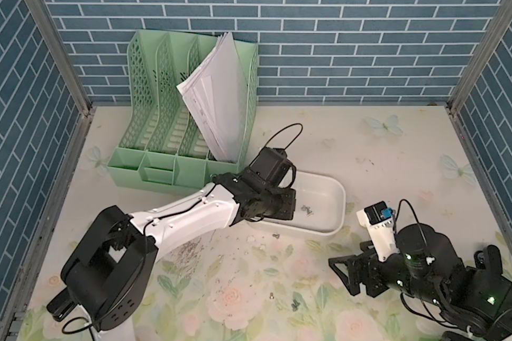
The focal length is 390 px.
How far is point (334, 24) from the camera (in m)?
1.047
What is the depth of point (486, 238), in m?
0.955
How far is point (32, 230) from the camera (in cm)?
99.3
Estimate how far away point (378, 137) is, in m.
1.162
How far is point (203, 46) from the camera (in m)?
1.038
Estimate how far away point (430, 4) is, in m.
1.007
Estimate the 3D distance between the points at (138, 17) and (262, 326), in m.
0.815
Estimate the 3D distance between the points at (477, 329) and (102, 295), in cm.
47.6
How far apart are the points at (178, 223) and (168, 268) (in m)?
0.420
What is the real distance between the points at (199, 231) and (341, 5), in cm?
71.4
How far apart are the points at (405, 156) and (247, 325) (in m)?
0.634
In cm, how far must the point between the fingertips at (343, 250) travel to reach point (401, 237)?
18.8
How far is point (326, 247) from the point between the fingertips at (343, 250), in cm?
19.8
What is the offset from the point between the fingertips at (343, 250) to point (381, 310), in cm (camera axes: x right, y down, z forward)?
10.5, 15.8, 9.9
